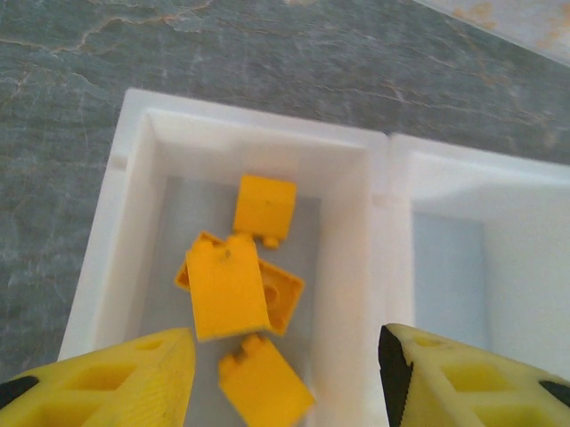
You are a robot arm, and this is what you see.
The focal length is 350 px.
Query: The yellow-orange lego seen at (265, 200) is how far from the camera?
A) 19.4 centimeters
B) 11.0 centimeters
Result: A) 19.4 centimeters
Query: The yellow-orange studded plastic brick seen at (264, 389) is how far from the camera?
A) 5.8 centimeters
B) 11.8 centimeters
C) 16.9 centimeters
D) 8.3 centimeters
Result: C) 16.9 centimeters
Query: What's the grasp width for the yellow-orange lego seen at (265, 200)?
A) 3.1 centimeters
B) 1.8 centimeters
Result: A) 3.1 centimeters
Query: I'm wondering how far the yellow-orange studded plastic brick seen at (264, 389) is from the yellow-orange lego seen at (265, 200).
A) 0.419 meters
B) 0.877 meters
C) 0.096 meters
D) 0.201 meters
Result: C) 0.096 meters
